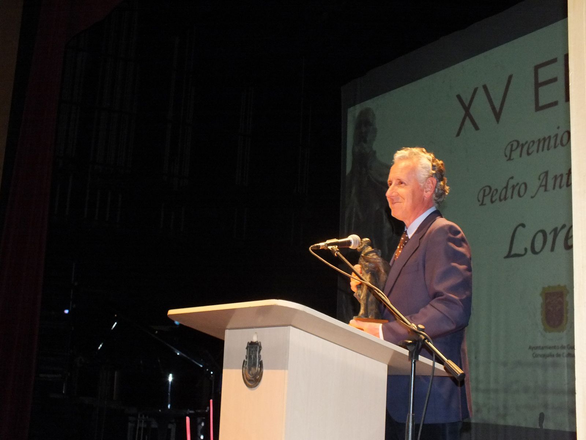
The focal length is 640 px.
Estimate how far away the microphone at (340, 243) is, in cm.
205.5
